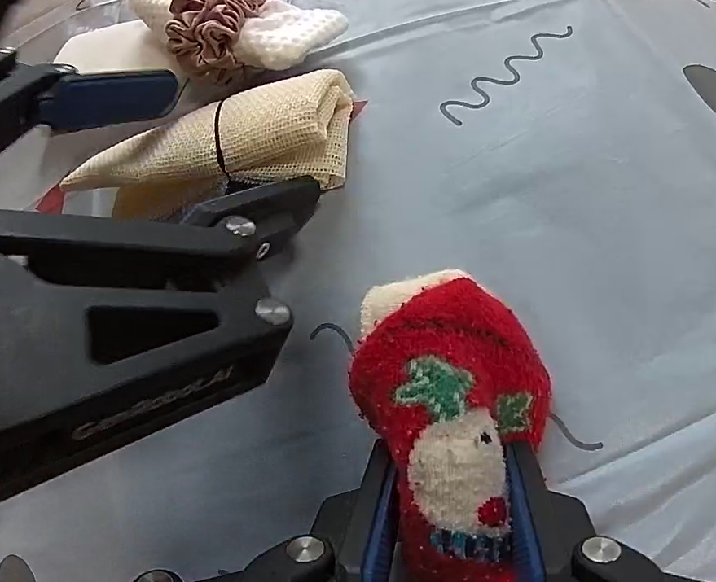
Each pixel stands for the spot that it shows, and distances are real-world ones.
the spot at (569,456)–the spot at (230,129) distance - 144 millimeters.
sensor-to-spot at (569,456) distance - 120 millimeters.
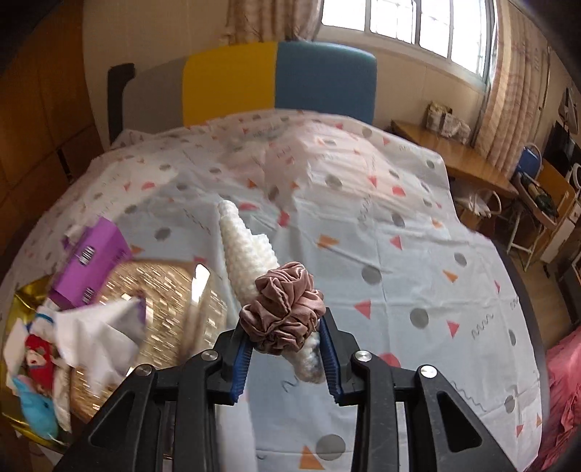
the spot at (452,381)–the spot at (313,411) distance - 187 millimeters.
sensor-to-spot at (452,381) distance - 191 millimeters.
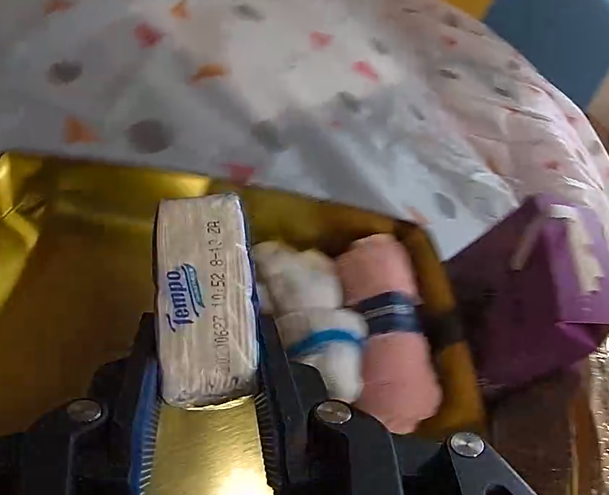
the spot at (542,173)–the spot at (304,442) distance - 636 millimeters.
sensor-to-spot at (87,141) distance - 267 millimeters.
